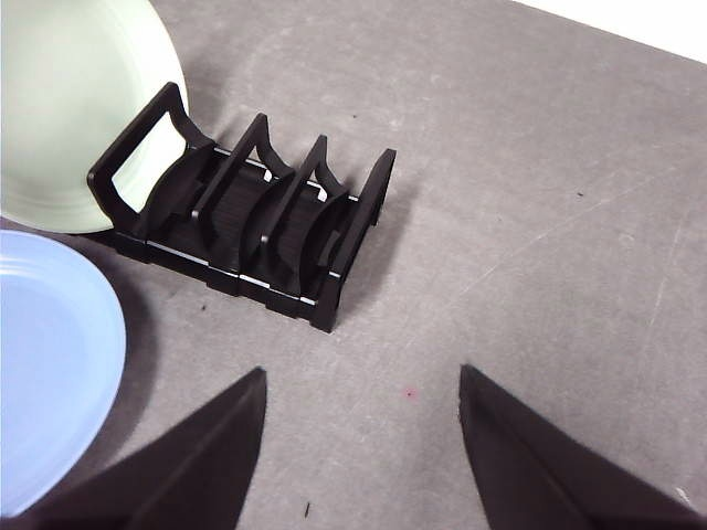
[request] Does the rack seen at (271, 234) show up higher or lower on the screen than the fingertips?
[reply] Higher.
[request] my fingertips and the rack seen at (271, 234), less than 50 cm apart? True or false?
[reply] True.
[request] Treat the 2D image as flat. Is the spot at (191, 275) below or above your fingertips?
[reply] Above.
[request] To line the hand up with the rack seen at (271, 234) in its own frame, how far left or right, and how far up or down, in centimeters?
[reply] Left 5.7 cm / down 2.3 cm.
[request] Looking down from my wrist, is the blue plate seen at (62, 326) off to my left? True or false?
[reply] True.
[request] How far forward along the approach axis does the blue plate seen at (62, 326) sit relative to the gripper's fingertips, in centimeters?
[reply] 18.9 cm.
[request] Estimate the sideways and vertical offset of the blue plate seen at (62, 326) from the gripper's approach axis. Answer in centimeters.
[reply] Left 19.8 cm / down 8.6 cm.
